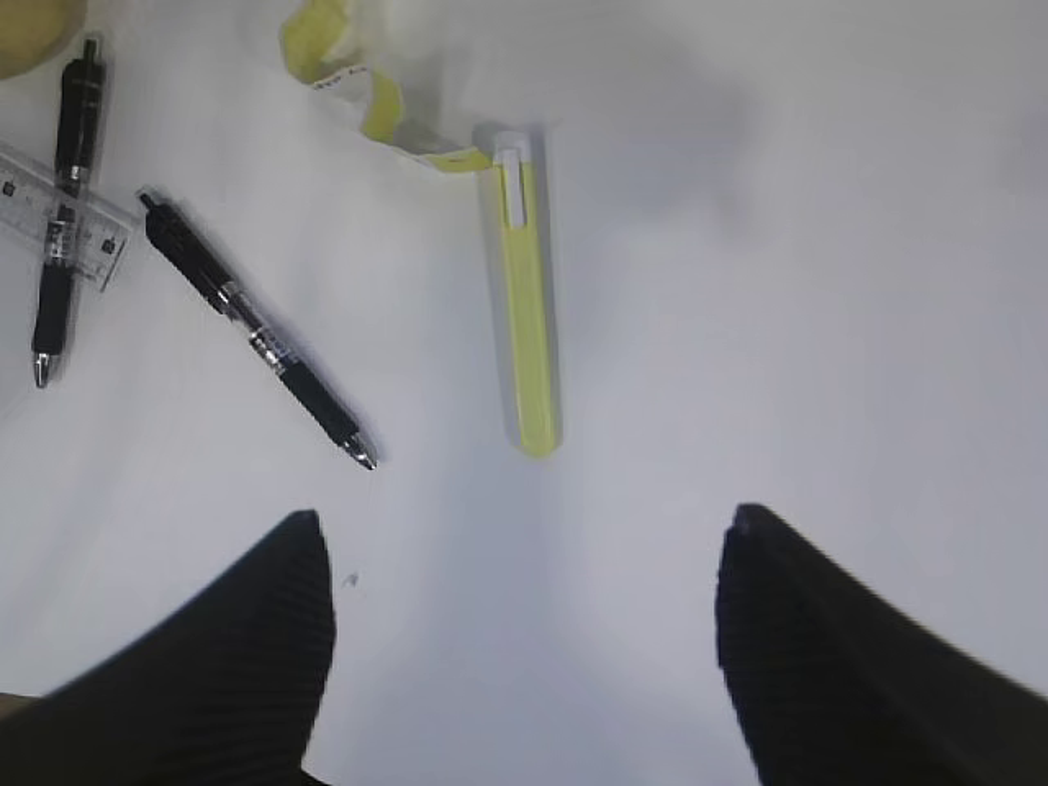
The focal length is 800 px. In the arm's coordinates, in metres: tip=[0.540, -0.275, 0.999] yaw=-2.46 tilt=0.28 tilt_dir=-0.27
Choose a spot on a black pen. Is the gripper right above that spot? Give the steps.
Black pen: pixel (169, 233)
Spot straight below the gripper: (595, 324)
Error right in the image ≈ -0.174 m
Error up in the image ≈ 0.036 m
Image right, in the arm's axes = (cos(yaw), sin(yaw)) = (cos(-2.46), sin(-2.46)) = (-0.777, -0.630)
Image up, in the arm's axes = (-sin(yaw), cos(yaw)) = (0.630, -0.777)
Move = error right × image right + error up × image up = -0.174 × (-0.777, -0.630) + 0.036 × (0.630, -0.777) = (0.158, 0.082) m
Target = tip + move = (0.540, -0.275) + (0.158, 0.082) = (0.698, -0.193) m
Length of the move = √(0.158² + 0.082²) = 0.178 m
Lined up (within 0.02 m)? 0.178 ≥ 0.02, so no
